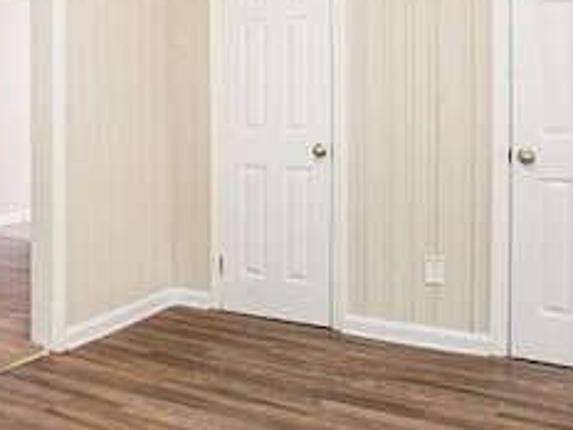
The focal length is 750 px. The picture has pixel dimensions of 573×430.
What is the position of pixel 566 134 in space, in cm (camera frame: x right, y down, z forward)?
(119, -38, 363)

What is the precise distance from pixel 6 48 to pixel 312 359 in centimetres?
506

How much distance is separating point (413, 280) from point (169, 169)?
148 centimetres

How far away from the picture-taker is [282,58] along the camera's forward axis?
4.08 m

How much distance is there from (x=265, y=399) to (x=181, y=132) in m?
1.80

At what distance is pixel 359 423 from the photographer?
299 cm

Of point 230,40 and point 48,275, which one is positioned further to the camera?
point 230,40

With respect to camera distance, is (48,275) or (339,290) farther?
(339,290)

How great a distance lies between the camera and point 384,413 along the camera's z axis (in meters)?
3.09

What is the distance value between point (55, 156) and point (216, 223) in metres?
1.19

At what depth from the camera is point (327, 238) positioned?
4.12 metres

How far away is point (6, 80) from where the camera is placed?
7105mm

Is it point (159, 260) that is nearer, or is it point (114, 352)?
point (114, 352)

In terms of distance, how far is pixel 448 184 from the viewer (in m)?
3.85

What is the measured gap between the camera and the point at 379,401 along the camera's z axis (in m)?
3.22

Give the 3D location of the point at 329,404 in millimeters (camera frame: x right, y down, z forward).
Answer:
(138, 722, 3158)

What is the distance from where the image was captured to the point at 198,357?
3.61m

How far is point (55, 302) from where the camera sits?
3.50 m

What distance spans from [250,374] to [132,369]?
52cm

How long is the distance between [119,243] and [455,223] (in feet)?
5.49

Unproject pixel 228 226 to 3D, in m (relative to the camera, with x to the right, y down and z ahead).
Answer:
(-0.35, 0.06, 4.35)
